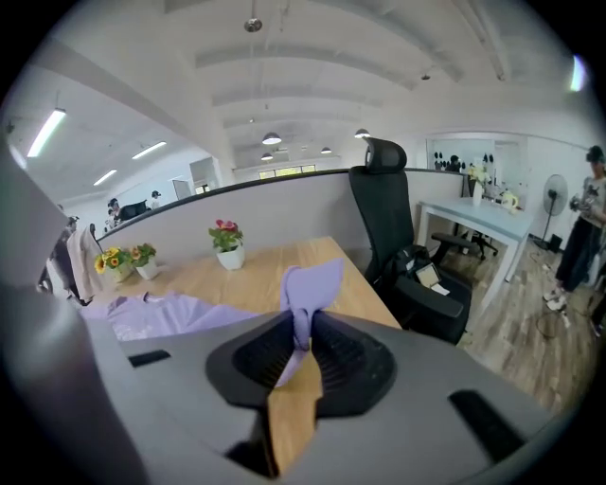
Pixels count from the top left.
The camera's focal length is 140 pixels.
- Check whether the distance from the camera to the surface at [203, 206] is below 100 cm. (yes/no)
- yes
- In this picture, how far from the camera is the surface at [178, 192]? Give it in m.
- 3.063 m
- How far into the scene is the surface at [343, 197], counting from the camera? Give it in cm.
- 75.6 cm
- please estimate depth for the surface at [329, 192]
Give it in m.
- 0.724 m
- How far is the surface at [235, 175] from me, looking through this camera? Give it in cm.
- 518.0 cm
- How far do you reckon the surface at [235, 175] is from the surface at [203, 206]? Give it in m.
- 5.734 m
